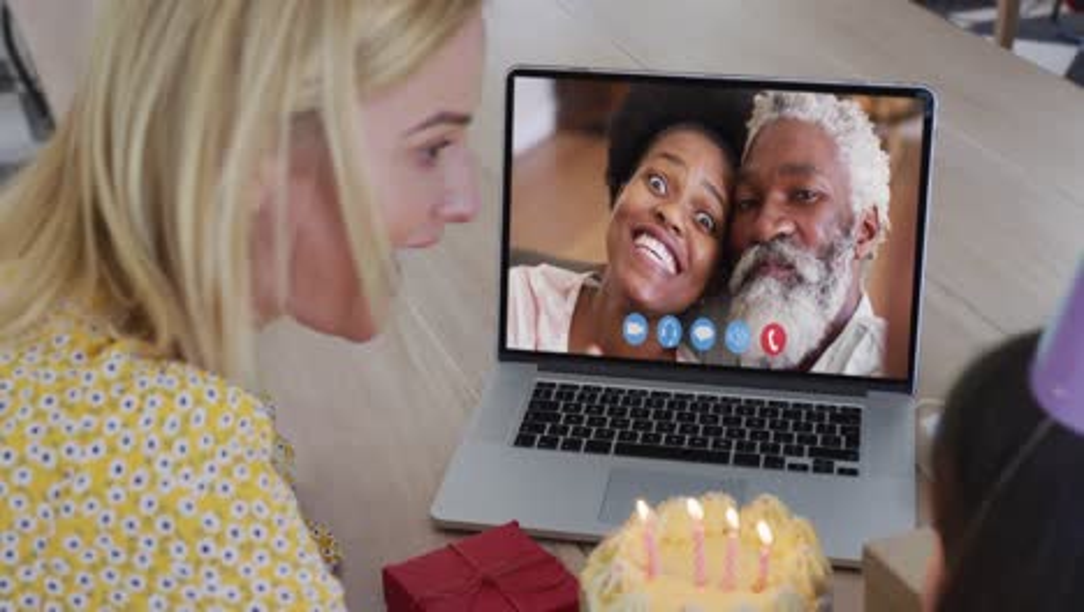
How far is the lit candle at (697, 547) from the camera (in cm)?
77.9
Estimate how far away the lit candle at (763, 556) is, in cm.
76.8
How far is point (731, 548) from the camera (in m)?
0.77
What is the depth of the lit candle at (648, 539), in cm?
78.2
